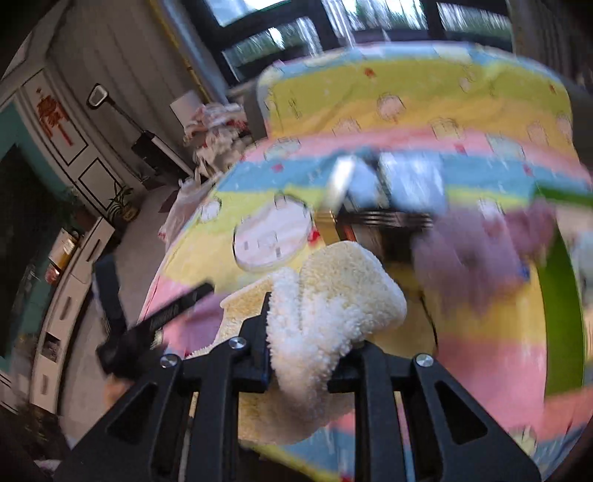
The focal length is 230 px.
Q: I want to know how far point (474,159) is from the camera.
[A] 293 centimetres [B] 67 centimetres [C] 140 centimetres [D] 32 centimetres
A: D
Q: Figure out whether the fleece @ (334,297) or point (186,207) is nearer the camera.
[A] point (186,207) [B] the fleece @ (334,297)
A: B
Q: What's the z-distance of point (335,281) from the camera?
[A] 5 centimetres [B] 20 centimetres [C] 10 centimetres [D] 37 centimetres
A: C
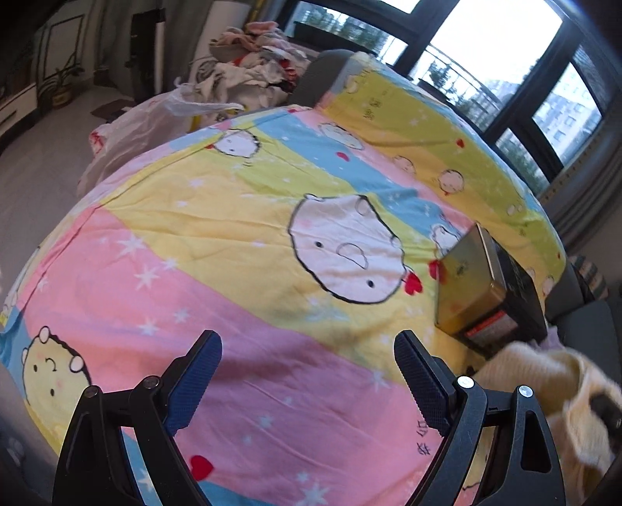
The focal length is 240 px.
Q: I want to know how far point (439,417) is from the camera.
[A] 1 centimetre [B] 3 centimetres [C] 6 centimetres
A: C
Q: Figure out whether point (371,259) or the bed @ (241,249) is nearer the camera.
[A] the bed @ (241,249) [B] point (371,259)
A: A
Q: What's the z-distance of point (299,388) from the camera?
[A] 15 centimetres [B] 31 centimetres
A: A
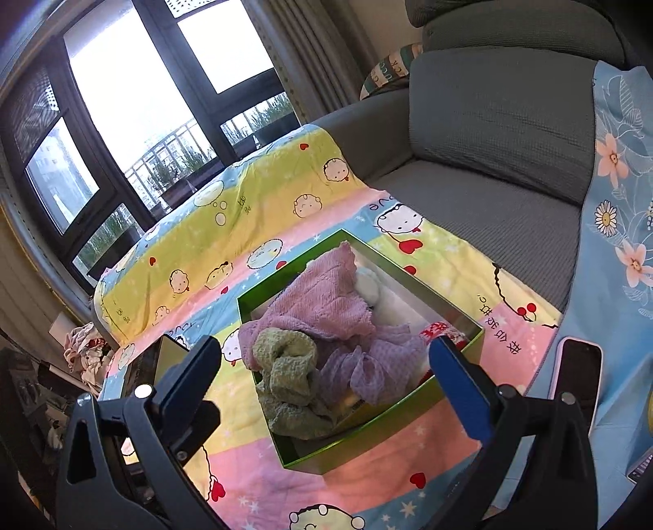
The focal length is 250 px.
Q: I want to know how far the green open box @ (380,432) is from the camera.
[A] 31 centimetres [B] 17 centimetres [C] 5 centimetres [D] 10 centimetres
A: B
Q: Figure out whether the pink towel @ (327,294) or the lilac cloth @ (376,359) is nearer the camera.
[A] the pink towel [B] the lilac cloth
A: B
Q: What's the z-distance of the crumpled green towel @ (290,375) from the camera?
[A] 4 centimetres [B] 7 centimetres [C] 15 centimetres
A: C
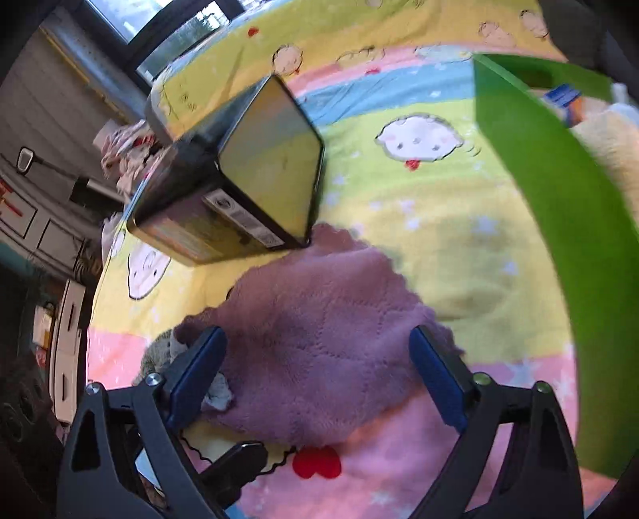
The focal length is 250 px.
Q: I want to know how far point (195,358) is from the camera.
[A] 8 centimetres [B] 4 centimetres
A: A
Q: Figure out whether point (334,76) or point (367,302) is nearer the camera.
[A] point (334,76) [B] point (367,302)
A: B
Q: What's the z-distance of point (305,460) from the camera?
[A] 16 centimetres [B] 25 centimetres [C] 11 centimetres [D] 39 centimetres
A: C
